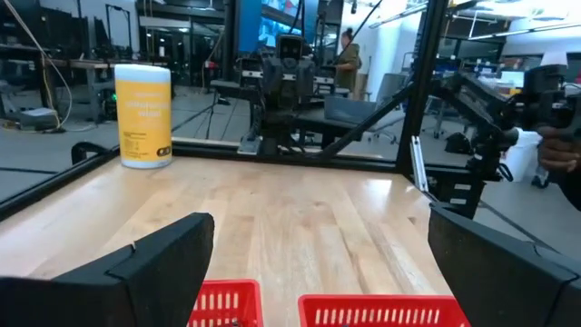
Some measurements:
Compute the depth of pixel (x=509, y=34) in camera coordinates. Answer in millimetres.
4711 millimetres
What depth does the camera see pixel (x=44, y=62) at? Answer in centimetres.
367.9 centimetres
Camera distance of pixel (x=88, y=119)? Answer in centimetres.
419.9 centimetres
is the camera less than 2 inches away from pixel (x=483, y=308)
No
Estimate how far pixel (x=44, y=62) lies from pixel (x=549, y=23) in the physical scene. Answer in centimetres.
721.4 centimetres
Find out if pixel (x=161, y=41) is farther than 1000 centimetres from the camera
No
